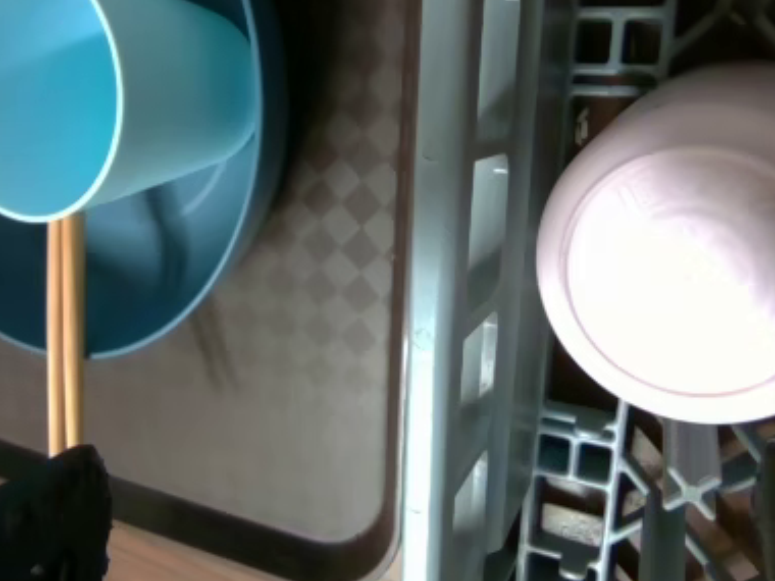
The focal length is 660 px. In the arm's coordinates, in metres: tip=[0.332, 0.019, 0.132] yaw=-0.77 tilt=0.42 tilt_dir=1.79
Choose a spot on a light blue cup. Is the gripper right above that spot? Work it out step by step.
Light blue cup: pixel (88, 76)
Where the gripper would land: (541, 315)
Error right in the picture: about -0.151 m
Error up in the picture: about 0.068 m
Picture right, in the arm's axes = (cos(yaw), sin(yaw)) = (cos(-0.77), sin(-0.77)) = (0.718, -0.696)
Picture up, in the arm's axes = (-sin(yaw), cos(yaw)) = (0.696, 0.718)
Move = error right * picture right + error up * picture up = -0.151 * (0.718, -0.696) + 0.068 * (0.696, 0.718) = (-0.061, 0.154) m
Target = tip + move = (0.332, 0.019) + (-0.061, 0.154) = (0.271, 0.173) m
Distance to move = sqrt((-0.061)^2 + 0.154^2) = 0.166 m
Lined up (within 0.02 m)? 0.166 >= 0.02, so no
